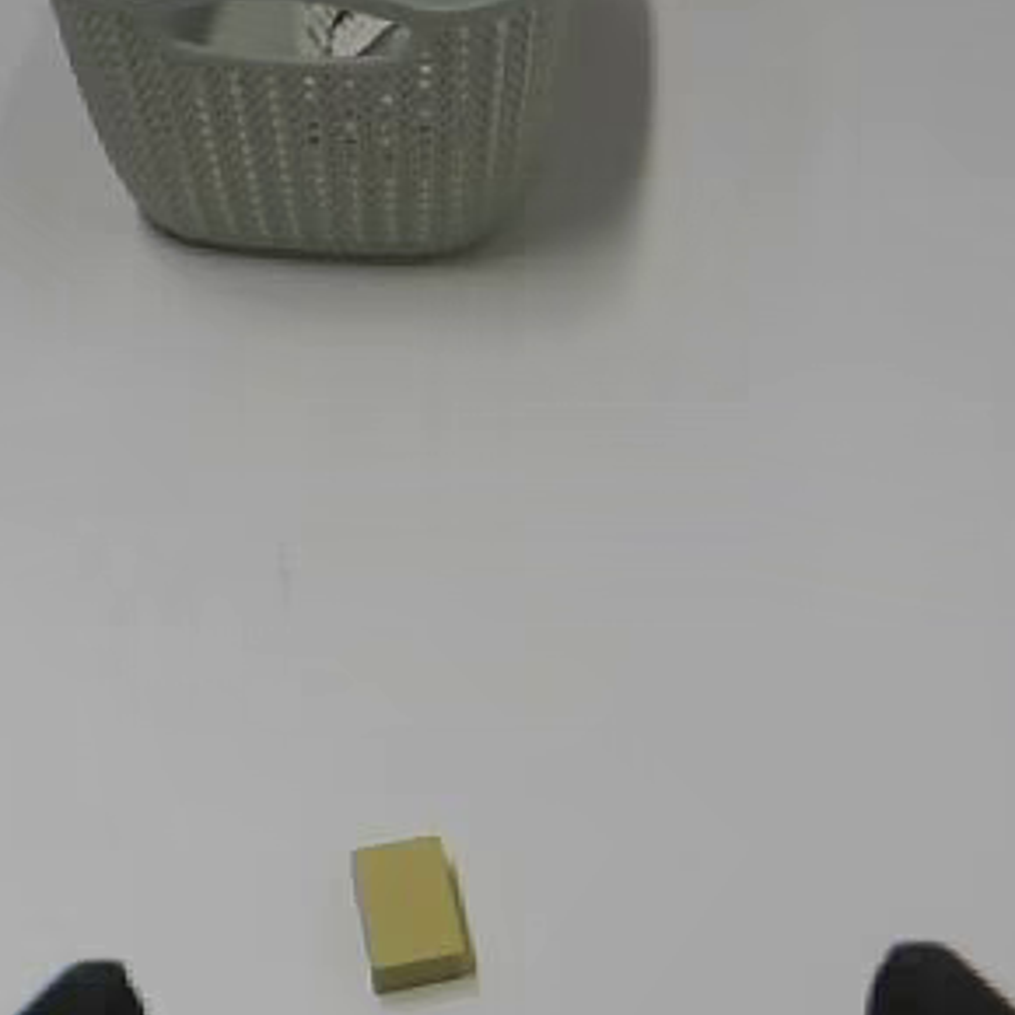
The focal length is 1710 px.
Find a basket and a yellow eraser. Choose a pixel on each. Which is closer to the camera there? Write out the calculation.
Basket: pixel (250, 145), depth ~ 48.9 cm
Yellow eraser: pixel (404, 880), depth ~ 38.0 cm
Depths: 38.0 < 48.9
Closer to the camera: yellow eraser
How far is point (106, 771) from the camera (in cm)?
41.0
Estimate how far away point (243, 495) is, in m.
0.467
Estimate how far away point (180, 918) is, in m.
0.386
